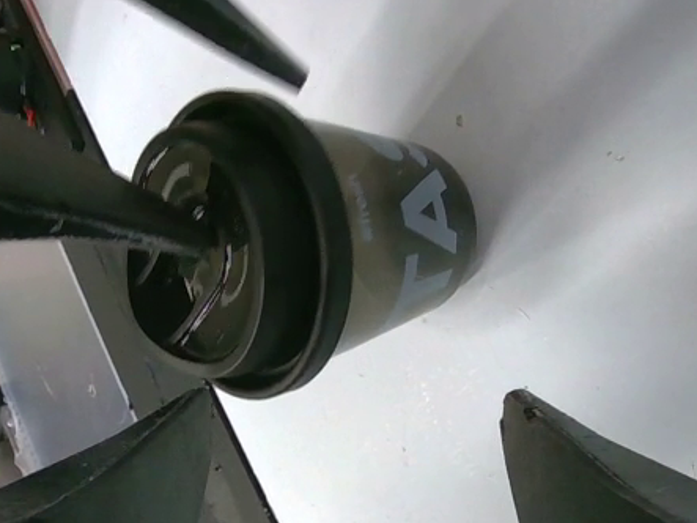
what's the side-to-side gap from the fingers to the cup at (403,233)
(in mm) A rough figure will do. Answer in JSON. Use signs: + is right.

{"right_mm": 14}

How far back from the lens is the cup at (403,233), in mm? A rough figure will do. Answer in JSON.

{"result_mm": 184}

